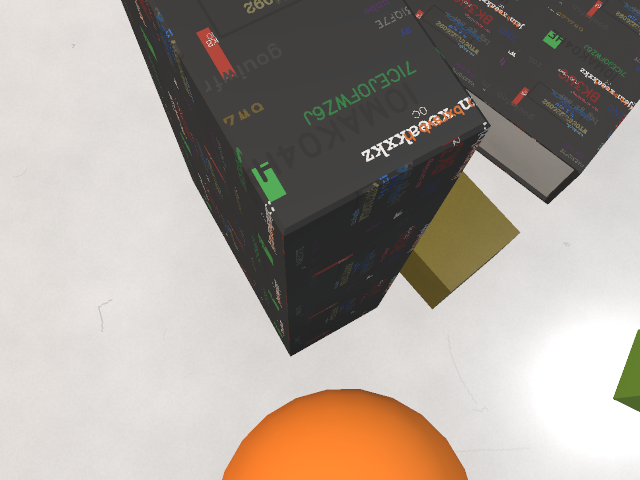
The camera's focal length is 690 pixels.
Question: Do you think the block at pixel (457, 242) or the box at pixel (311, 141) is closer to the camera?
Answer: the box

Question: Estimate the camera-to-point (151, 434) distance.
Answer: 26.0 cm

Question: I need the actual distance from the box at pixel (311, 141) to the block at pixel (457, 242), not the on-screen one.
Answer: 14.6 cm

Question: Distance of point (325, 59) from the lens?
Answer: 11.7 cm

